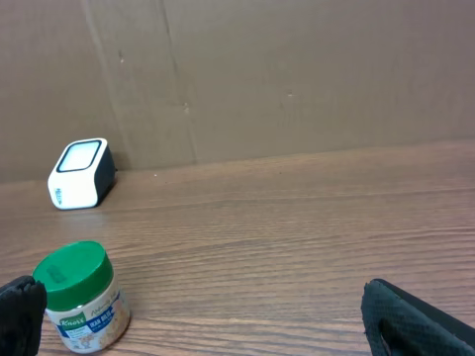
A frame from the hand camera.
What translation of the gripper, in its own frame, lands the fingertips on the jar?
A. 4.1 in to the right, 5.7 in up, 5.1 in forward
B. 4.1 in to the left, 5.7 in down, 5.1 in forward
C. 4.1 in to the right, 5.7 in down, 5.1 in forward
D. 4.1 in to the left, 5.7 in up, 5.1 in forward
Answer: B
